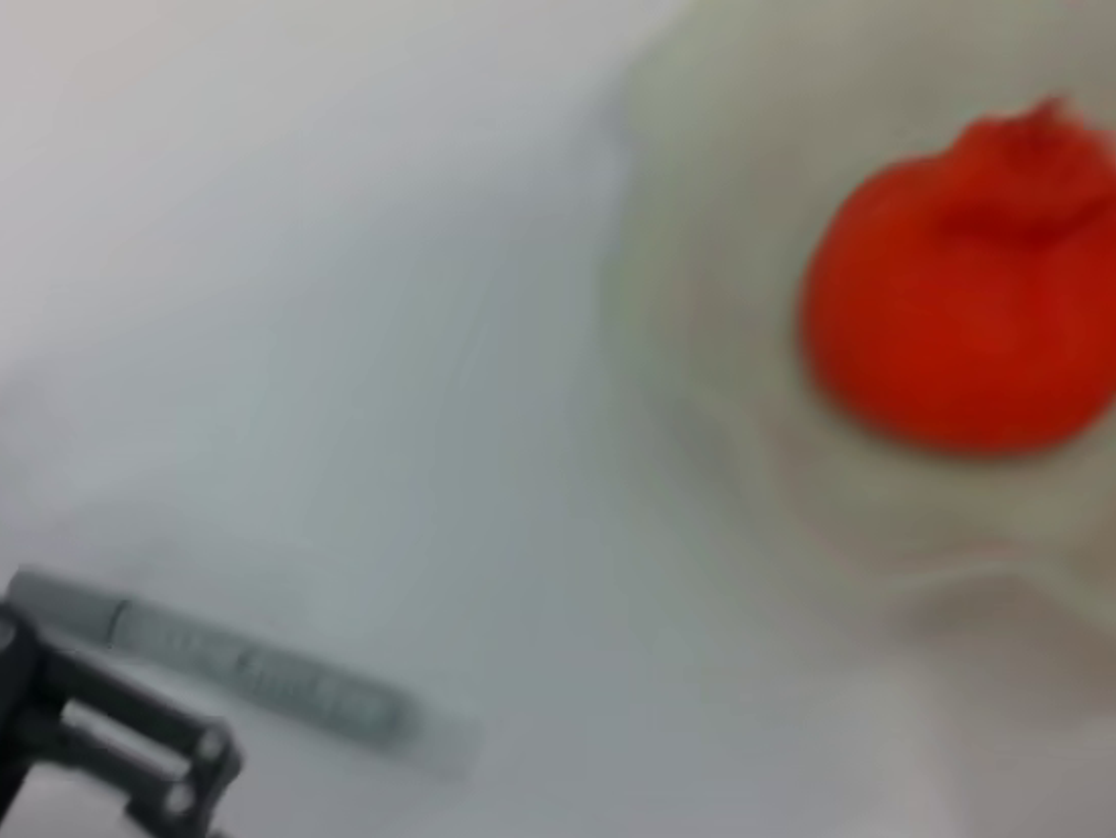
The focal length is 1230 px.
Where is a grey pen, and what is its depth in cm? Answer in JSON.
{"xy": [342, 702], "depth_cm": 30.7}
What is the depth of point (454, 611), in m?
0.32
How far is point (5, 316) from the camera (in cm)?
37.0
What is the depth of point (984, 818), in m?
0.28
